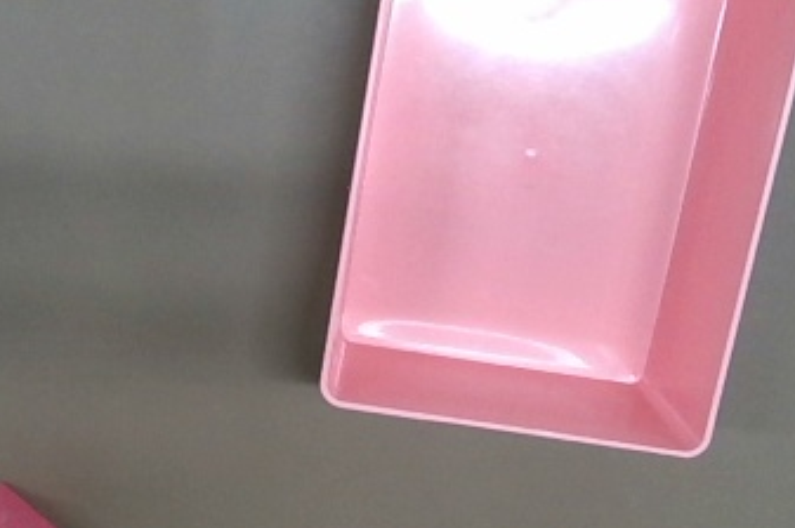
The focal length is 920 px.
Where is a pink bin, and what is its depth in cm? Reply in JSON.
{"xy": [590, 45], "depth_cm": 60.7}
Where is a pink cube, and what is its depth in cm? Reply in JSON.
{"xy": [3, 524], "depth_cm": 64.6}
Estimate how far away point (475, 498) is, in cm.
67.8
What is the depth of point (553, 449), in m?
0.668
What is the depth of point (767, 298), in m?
0.641
